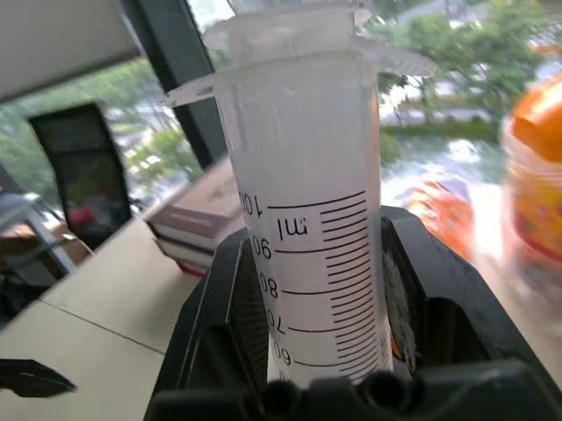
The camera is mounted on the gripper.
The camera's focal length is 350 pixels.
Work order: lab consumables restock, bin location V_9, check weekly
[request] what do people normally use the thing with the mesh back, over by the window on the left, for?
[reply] sitting on
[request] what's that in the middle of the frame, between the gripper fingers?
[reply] It's a large translucent syringe with black ml markings, seen upside down.
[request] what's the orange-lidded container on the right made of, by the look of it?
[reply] clear plastic, it seems
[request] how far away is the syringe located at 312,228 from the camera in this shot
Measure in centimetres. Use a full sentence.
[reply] By my estimate, the syringe located at 312,228 is 7.2 centimeters from the camera.
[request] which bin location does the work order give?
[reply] V_9
